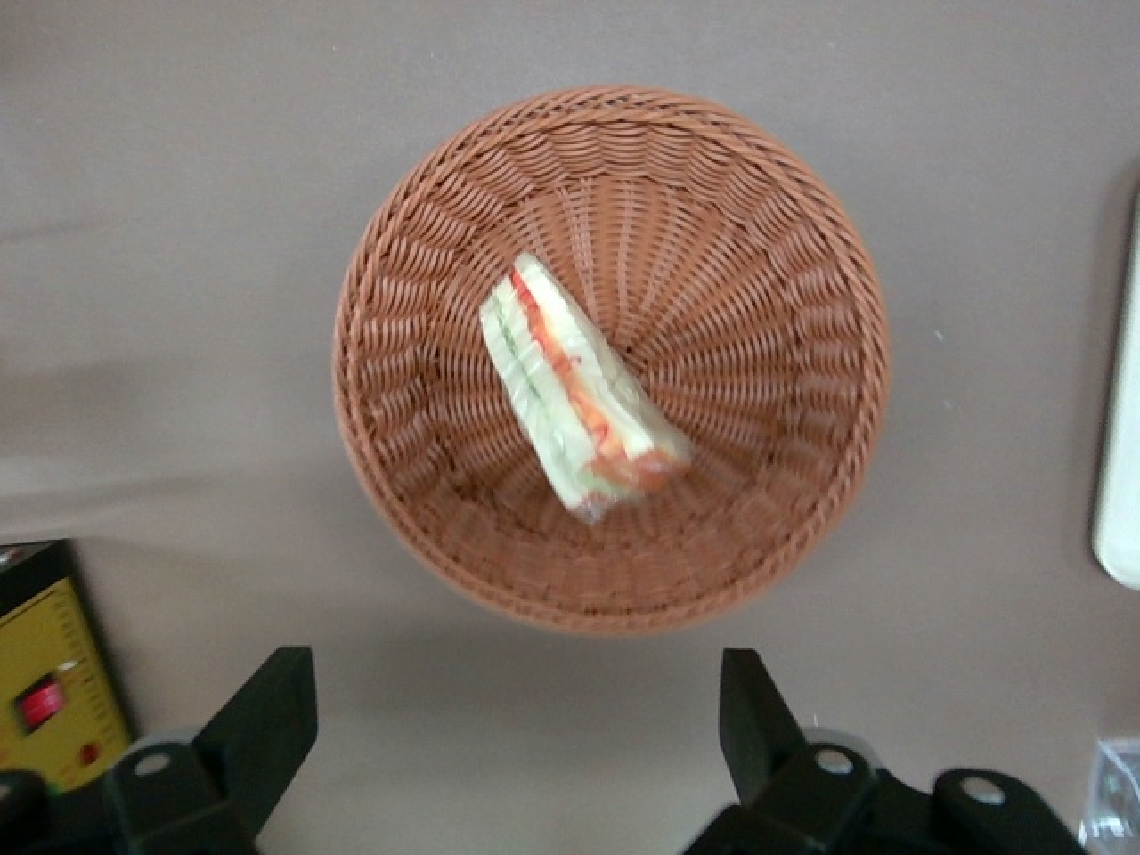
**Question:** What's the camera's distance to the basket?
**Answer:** 38.5 centimetres.

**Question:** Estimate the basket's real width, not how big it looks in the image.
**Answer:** 29.0 centimetres.

